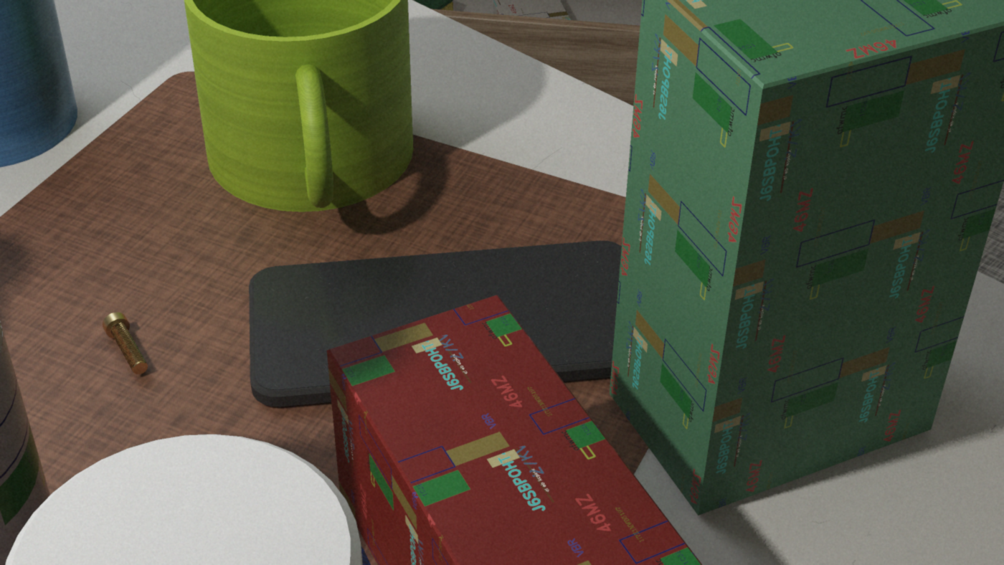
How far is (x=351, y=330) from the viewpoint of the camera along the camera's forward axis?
1.794ft

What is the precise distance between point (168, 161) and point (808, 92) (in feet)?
1.11

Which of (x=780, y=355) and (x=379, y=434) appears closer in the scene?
(x=379, y=434)

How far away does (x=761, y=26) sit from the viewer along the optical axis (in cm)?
40.2

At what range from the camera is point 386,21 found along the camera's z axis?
0.58 meters

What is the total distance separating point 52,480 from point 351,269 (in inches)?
5.52

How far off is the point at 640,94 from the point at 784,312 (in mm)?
79

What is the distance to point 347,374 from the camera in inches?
17.37

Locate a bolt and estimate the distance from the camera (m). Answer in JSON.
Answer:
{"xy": [125, 340], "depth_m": 0.543}

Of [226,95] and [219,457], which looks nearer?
[219,457]

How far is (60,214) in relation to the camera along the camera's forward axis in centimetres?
61.1

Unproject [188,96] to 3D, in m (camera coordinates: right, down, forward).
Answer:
(-0.146, -0.087, 0.679)

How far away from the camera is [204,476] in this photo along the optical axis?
0.31 metres

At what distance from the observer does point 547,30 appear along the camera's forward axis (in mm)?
1422

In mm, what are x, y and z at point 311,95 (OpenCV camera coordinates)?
(-72, -71, 553)

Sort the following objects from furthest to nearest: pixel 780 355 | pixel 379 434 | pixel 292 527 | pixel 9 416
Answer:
pixel 780 355 > pixel 379 434 > pixel 9 416 > pixel 292 527

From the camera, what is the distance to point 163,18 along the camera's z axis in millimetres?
733

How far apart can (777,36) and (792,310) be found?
8.9cm
